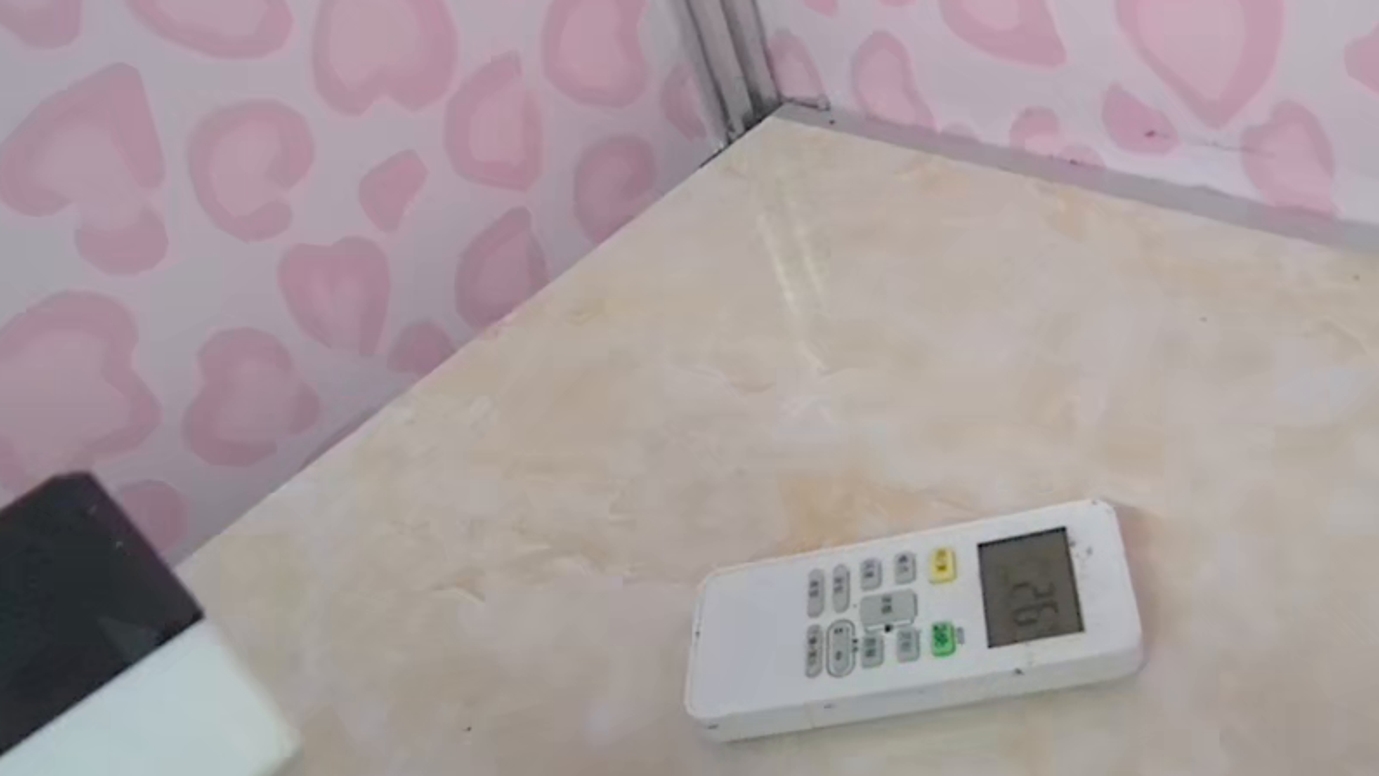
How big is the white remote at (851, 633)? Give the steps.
Actual span ≈ 13.0 cm
Opposite edges: (688, 662), (1131, 584)
Span in pixels = √((1131 − 688)² + (662 − 584)²) = 450 px
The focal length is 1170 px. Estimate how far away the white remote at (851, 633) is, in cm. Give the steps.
Depth = focal length × actual span ÷ span in pixels = 1170 × 13.0 ÷ 450 = 33.8 cm
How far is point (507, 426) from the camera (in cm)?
49.1
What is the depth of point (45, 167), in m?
0.481
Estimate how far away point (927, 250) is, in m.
0.500
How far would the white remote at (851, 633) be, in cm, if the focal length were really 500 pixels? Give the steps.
Depth = focal length × actual span ÷ span in pixels = 500 × 13.0 ÷ 450 = 14.4 cm
